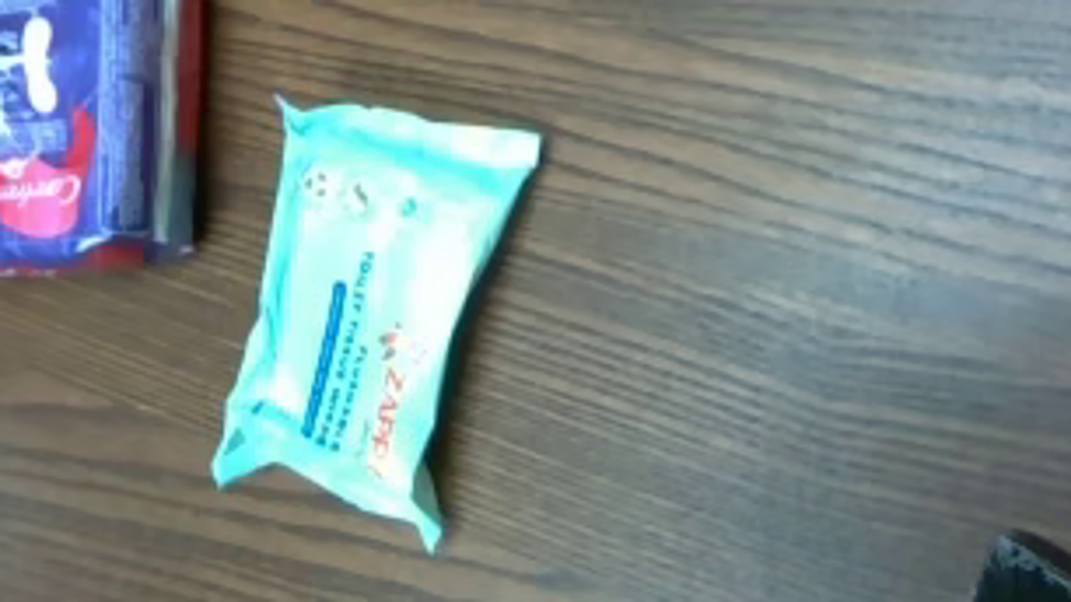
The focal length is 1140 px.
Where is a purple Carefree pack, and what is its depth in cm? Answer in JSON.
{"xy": [40, 12], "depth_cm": 37.6}
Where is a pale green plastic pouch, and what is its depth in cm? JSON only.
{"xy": [397, 194], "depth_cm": 34.3}
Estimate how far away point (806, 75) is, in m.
0.32
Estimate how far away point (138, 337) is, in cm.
41.9
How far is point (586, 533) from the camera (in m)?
0.34
